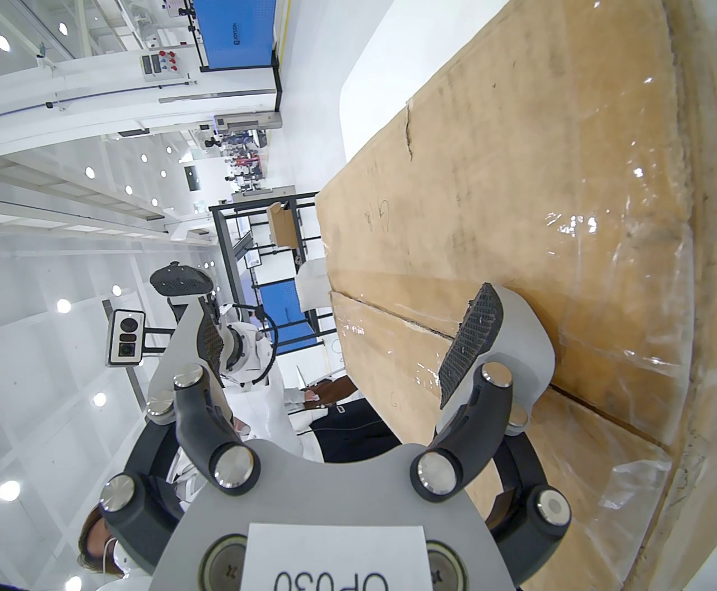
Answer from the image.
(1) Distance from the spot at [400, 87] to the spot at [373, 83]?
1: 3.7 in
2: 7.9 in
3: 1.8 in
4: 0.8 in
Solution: 1
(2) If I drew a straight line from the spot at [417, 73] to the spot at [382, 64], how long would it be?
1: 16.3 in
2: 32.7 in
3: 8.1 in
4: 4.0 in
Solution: 4
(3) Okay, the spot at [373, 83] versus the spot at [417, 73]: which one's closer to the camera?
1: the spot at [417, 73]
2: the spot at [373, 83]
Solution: 1
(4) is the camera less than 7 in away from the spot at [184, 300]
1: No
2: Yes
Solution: 1
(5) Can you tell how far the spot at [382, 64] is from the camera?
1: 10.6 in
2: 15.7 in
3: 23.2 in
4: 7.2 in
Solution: 2
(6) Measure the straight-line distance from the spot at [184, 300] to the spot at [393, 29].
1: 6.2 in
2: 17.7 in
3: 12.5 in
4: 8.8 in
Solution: 2
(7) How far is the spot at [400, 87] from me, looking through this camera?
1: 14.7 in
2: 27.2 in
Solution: 1
